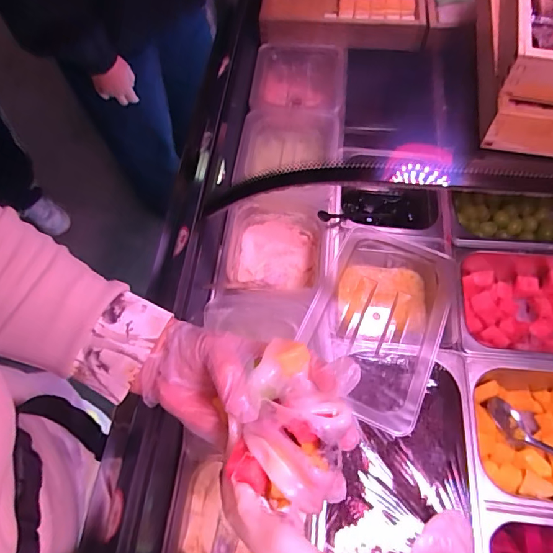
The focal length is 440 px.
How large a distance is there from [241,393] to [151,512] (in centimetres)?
30.6

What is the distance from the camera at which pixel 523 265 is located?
68.8 cm

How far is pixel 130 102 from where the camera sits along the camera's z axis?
969mm

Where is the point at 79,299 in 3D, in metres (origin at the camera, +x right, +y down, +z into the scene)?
(-0.168, 0.018, 0.384)

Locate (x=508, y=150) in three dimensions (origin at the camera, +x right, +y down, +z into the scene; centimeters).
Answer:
(27.4, -15.0, 51.0)

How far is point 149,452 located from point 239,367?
11.30 inches

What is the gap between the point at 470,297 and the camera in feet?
2.186

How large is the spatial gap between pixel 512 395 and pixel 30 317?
0.596 meters

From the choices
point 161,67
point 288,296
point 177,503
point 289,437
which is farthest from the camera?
point 161,67

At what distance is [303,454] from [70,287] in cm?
24.0

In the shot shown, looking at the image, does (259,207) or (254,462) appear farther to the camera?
(259,207)

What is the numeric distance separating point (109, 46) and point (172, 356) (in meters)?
0.784

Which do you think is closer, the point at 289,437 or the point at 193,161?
the point at 289,437

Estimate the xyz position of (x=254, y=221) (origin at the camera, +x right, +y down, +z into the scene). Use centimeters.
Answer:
(-3.5, -8.9, 70.5)

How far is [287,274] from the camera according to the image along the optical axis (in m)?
0.718

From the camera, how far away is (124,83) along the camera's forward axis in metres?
0.920

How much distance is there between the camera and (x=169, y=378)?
0.350m

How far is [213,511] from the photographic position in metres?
0.537

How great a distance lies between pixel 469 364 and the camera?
571mm

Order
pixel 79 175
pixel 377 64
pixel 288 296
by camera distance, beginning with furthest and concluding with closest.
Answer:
pixel 79 175
pixel 377 64
pixel 288 296

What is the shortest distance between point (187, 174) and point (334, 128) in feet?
2.189

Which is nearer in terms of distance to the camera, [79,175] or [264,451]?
[264,451]

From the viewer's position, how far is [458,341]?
588mm
